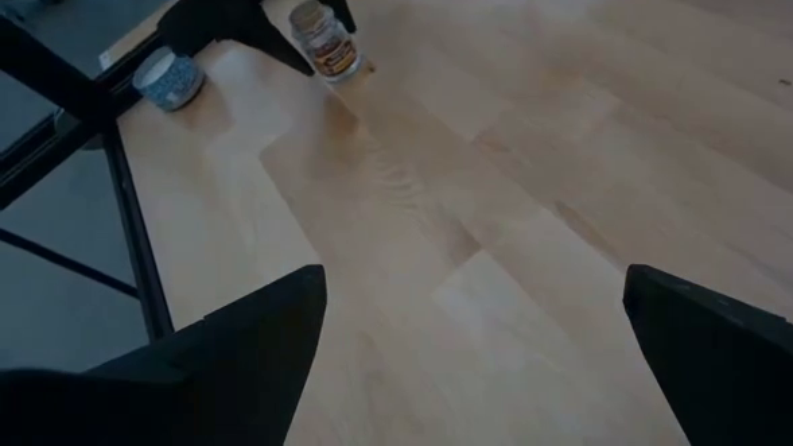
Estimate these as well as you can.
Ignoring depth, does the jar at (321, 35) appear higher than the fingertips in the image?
yes

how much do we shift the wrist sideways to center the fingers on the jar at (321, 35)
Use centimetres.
left: 10.4cm

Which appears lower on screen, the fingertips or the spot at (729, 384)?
the spot at (729, 384)

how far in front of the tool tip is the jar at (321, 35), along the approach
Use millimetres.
287mm

